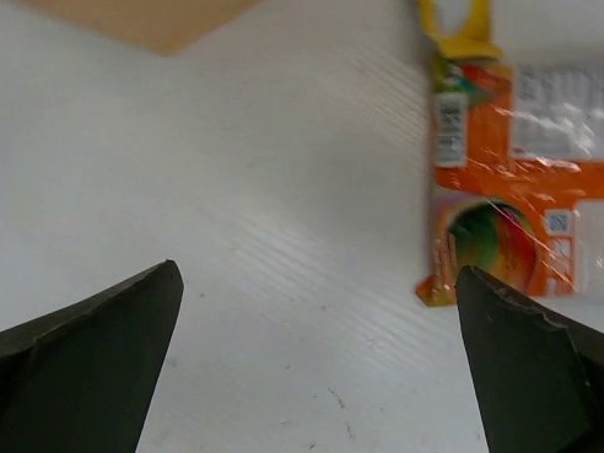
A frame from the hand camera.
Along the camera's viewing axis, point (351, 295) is 10.9 in out.
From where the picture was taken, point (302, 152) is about 10.5 in away.
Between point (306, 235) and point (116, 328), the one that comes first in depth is point (116, 328).
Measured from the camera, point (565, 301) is 10.3 in away.
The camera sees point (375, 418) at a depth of 11.4 in.
